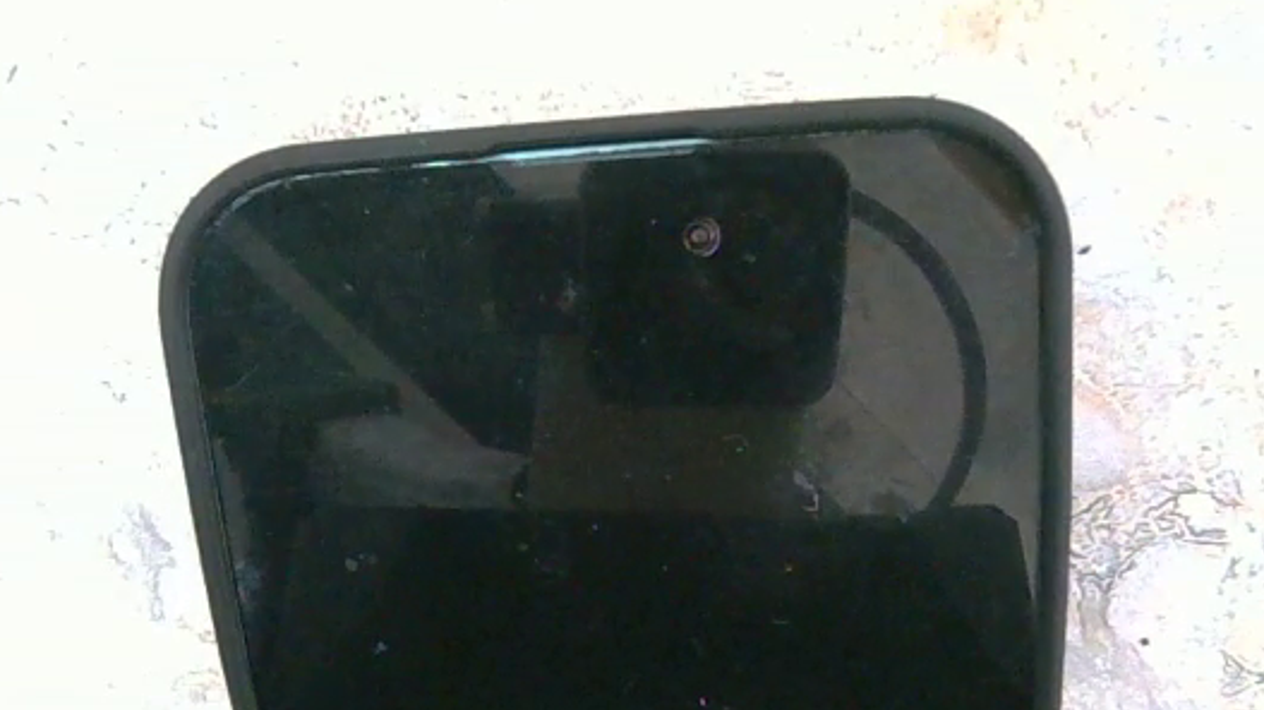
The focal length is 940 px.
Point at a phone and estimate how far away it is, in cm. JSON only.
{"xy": [627, 449], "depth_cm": 8.1}
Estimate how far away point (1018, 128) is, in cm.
8.3
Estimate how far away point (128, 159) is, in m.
0.083
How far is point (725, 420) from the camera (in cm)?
8.0
